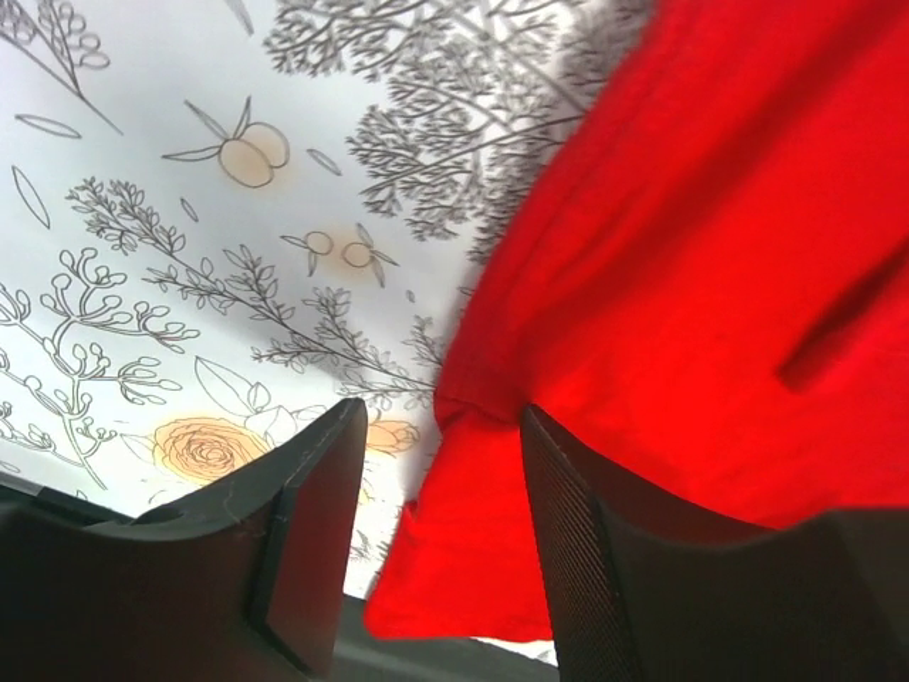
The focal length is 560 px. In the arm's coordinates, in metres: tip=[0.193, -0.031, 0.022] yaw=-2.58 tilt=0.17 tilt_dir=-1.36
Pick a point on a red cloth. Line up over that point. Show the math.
Red cloth: pixel (692, 291)
Where the gripper would land: (436, 390)
Offset right in the image ≈ 0.059 m
Offset up in the image ≈ 0.036 m
Image right, in the arm's axes = (cos(yaw), sin(yaw)) = (cos(-2.58), sin(-2.58)) = (-0.846, -0.533)
Image up, in the arm's axes = (-sin(yaw), cos(yaw)) = (0.533, -0.846)
Move = offset right · image right + offset up · image up = 0.059 · (-0.846, -0.533) + 0.036 · (0.533, -0.846) = (-0.031, -0.062) m
Goal = tip + move = (0.193, -0.031) + (-0.031, -0.062) = (0.162, -0.093) m
Length of the move = √((-0.031)² + (-0.062)²) = 0.069 m
Lined up to begin with (within 0.02 m)? 0.069 ≥ 0.02, so no
